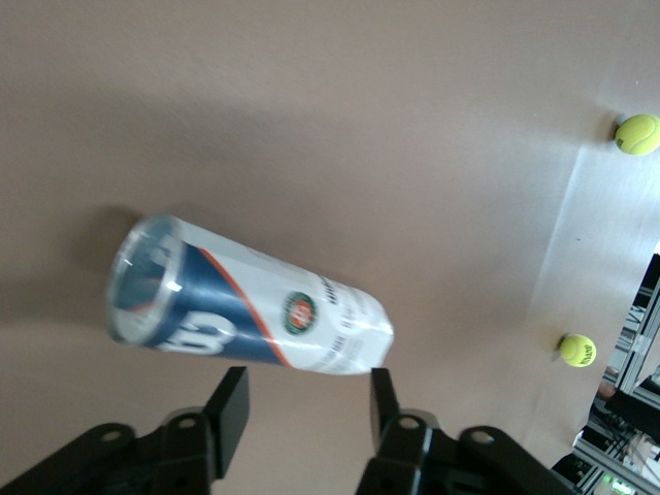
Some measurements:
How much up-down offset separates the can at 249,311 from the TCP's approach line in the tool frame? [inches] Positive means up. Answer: 0.8
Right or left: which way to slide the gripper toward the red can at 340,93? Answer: red can not visible
